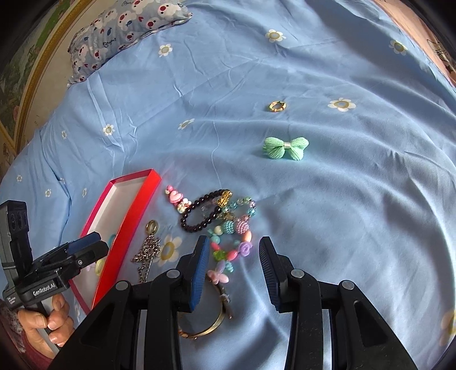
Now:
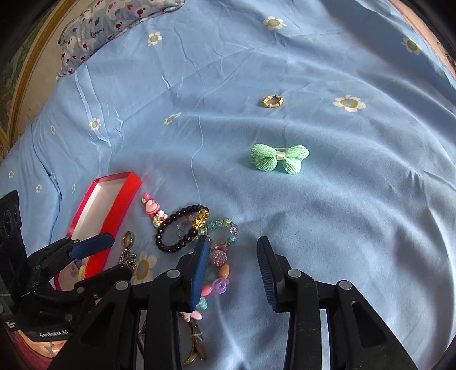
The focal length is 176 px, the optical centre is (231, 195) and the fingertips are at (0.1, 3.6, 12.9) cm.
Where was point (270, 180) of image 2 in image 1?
[279, 165]
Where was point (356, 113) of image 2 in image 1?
[347, 112]
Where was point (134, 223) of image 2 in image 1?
[157, 213]
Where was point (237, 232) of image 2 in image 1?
[255, 207]
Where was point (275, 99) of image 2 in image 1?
[279, 104]
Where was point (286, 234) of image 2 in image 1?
[296, 203]
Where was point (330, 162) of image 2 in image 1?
[326, 150]
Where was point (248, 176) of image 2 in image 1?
[262, 164]
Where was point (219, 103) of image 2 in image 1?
[230, 109]
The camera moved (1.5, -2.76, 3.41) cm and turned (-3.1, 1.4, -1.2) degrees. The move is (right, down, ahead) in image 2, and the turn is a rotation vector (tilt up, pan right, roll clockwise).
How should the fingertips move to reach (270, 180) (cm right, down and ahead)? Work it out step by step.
Same point in image 1: (279, 165)
Lens distortion: small
Corrected for the turn = (279, 165) rotated by (3.1, -1.4, 1.2) degrees = (276, 156)
Parallax in y = 156 - 180 = -24 px
Pixels from centre = 156 - 195 = -39 px
Depth = (focal length × move down - pixels from centre × move ahead) / parallax = (176 × (-2.76) - (-39) × 3.41) / (-24) = (-485.76 - (-132.99)) / (-24) = -352.77 / (-24) = 14.7 cm
Right of the camera = (x - centre x) × depth / focal length = (270 - 231) × 14.7 / 176 = 3.3 cm
Down from the camera = (y - centre y) × depth / focal length = (180 - 195) × 14.7 / 176 = -1.3 cm
Offset = (right, down, depth) - fingertips = (3.3, -1.3, 14.7) - (0.1, 3.6, 12.9) = (3.2, -4.9, 1.8) cm
Between the fingers? no
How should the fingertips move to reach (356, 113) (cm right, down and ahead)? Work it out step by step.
Same point in image 1: (347, 112)
Lens distortion: too large to triangulate
Depth ≈ 15.2 cm
Right of the camera ≈ 14.9 cm
Down from the camera ≈ -9.8 cm
Offset = (right, down, depth) - fingertips = (14.9, -9.8, 15.2) - (0.1, 3.6, 12.9) = (14.8, -13.4, 2.3) cm
Between the fingers? no
